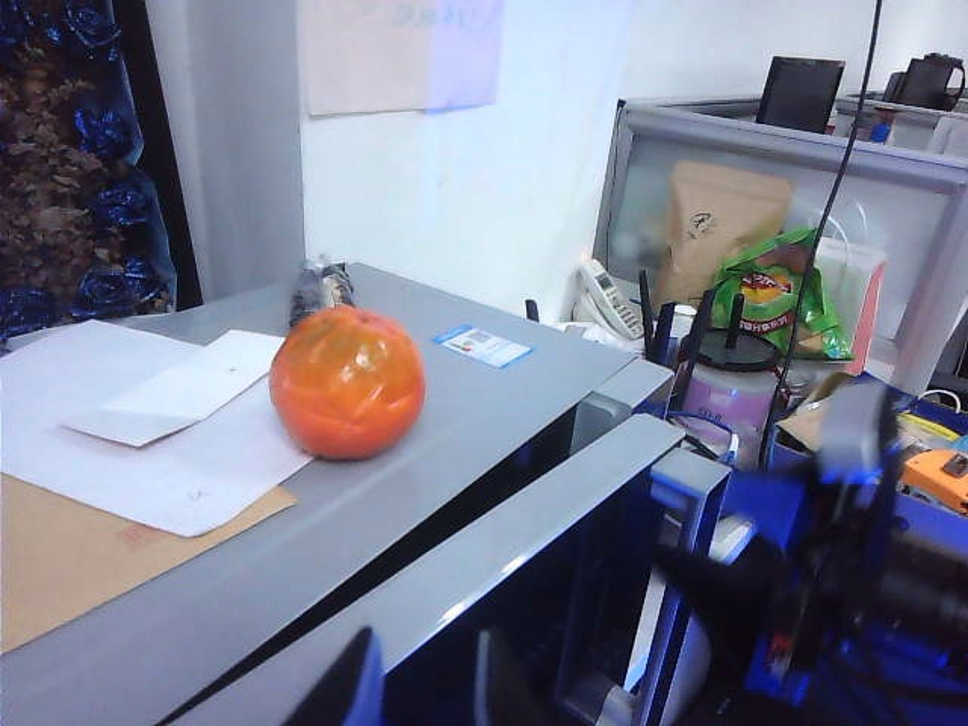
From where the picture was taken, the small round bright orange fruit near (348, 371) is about 31.5 cm away.
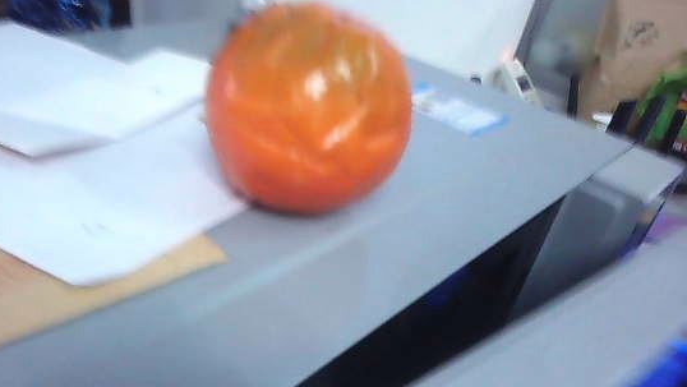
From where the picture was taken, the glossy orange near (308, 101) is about 18.0 cm away.
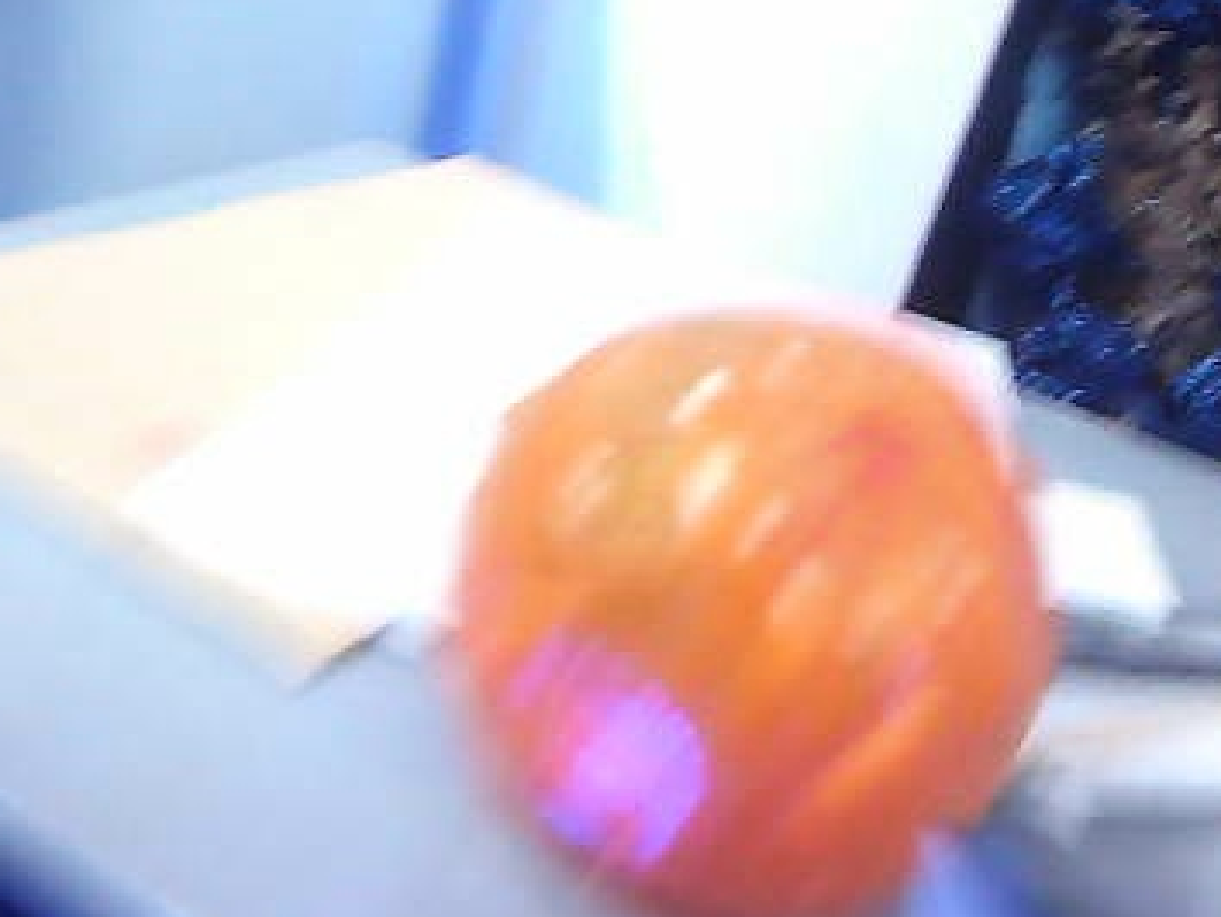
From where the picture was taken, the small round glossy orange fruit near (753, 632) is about 18.3 cm away.
